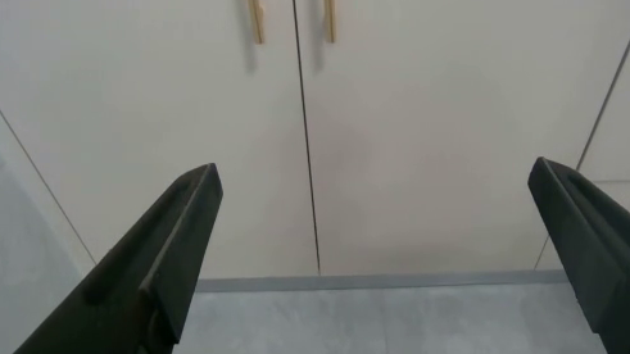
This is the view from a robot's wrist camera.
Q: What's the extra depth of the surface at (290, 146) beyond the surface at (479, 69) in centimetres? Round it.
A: roughly 8 centimeters
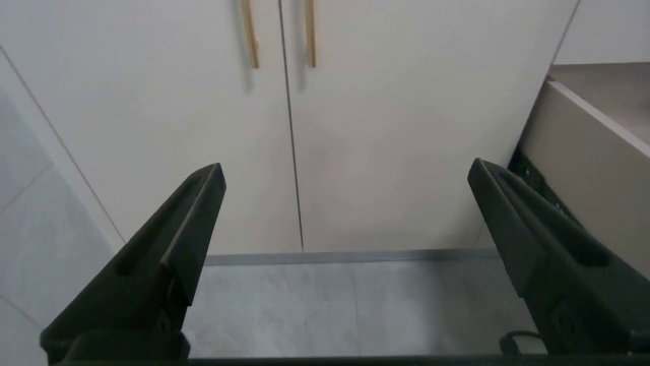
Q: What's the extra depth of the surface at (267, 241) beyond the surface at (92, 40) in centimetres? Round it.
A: roughly 28 centimeters
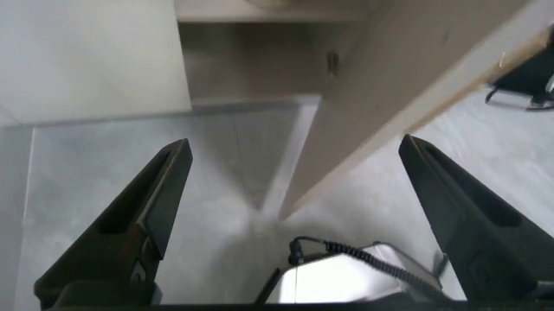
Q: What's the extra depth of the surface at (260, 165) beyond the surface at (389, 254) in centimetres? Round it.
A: roughly 28 centimeters
